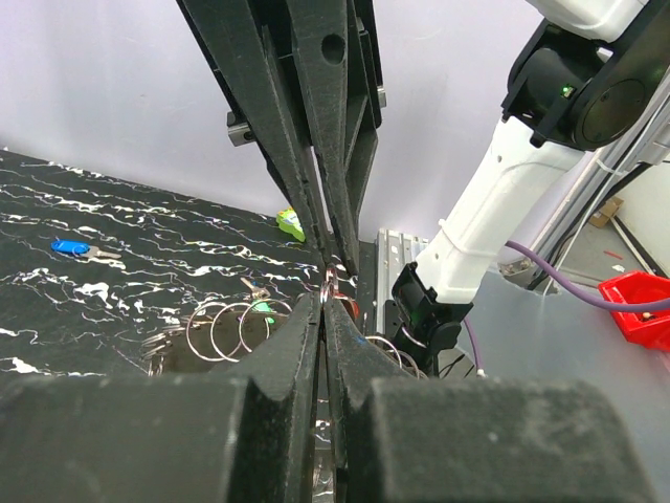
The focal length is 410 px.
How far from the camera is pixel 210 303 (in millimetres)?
556

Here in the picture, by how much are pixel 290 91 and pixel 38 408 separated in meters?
0.139

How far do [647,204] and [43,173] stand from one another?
3.124 m

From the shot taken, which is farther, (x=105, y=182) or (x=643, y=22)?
(x=105, y=182)

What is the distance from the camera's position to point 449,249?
1.409 ft

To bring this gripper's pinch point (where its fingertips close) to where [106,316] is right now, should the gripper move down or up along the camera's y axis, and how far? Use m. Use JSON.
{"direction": "down", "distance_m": 0.059}

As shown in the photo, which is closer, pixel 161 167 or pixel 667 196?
pixel 161 167

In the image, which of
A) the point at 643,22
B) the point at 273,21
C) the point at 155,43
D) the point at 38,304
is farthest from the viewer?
the point at 155,43

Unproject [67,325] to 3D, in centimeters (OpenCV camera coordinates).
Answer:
(-31.0, 8.4, 48.4)

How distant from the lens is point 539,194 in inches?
14.76

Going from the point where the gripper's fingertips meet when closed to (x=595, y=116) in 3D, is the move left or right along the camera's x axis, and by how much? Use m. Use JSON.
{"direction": "right", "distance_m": 0.207}

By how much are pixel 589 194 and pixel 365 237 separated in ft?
1.271

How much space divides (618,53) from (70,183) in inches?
29.78

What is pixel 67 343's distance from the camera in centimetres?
46.6

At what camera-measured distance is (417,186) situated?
0.727 m

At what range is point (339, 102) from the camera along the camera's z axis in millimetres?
144

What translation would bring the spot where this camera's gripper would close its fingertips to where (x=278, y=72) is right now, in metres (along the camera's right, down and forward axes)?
(-0.015, -0.082, -0.006)

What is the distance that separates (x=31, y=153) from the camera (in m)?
0.756

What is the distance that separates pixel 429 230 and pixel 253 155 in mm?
353

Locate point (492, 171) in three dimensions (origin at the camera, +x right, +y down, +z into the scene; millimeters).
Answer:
(153, -77, 378)

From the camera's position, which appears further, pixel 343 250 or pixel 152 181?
pixel 152 181

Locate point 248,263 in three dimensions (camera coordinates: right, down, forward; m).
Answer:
(-0.122, 0.014, 0.640)

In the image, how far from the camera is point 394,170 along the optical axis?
2.334 ft

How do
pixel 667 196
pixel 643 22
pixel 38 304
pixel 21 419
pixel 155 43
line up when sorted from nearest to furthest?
1. pixel 21 419
2. pixel 643 22
3. pixel 38 304
4. pixel 155 43
5. pixel 667 196

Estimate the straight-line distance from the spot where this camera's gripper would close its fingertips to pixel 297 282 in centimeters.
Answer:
48.5

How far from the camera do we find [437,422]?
0.032 m

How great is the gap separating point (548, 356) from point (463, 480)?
0.705m
